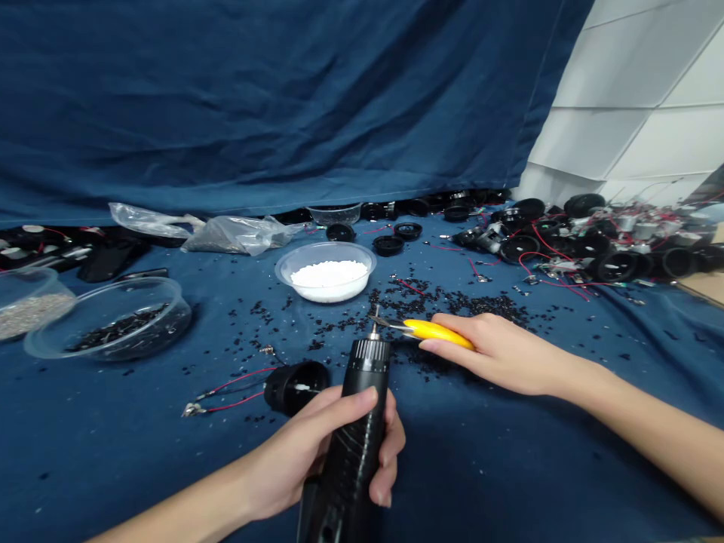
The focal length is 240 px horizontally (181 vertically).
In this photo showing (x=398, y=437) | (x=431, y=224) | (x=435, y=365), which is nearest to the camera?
(x=398, y=437)

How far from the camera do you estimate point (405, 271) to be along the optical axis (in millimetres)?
403

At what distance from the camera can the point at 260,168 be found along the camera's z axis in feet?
1.61

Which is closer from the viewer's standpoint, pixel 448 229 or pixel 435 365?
pixel 435 365

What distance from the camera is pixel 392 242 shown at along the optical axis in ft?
1.48

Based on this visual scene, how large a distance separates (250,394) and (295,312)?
13.2 centimetres

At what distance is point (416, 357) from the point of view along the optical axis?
0.885ft

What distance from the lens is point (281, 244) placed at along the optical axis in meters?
0.49

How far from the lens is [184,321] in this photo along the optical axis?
12.64 inches

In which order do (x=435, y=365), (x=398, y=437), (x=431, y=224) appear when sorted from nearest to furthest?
(x=398, y=437), (x=435, y=365), (x=431, y=224)

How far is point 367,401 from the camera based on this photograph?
0.16 metres

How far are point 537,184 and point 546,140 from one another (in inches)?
4.58

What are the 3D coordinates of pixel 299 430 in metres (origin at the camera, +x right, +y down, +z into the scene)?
(-0.039, 0.133, 0.153)

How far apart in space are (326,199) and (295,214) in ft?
0.34

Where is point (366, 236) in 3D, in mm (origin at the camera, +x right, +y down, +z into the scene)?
(11, -98, 510)

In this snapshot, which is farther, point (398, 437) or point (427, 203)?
point (427, 203)

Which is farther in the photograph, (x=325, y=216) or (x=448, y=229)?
(x=325, y=216)

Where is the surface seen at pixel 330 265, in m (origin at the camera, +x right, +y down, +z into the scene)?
(-0.051, -0.014, 0.399)

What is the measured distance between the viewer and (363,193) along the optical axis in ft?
1.76

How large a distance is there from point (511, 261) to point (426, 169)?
0.31 m

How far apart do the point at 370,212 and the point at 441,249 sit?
21.5 centimetres

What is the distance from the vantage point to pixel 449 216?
0.56 meters

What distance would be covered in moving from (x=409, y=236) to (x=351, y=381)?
14.99 inches
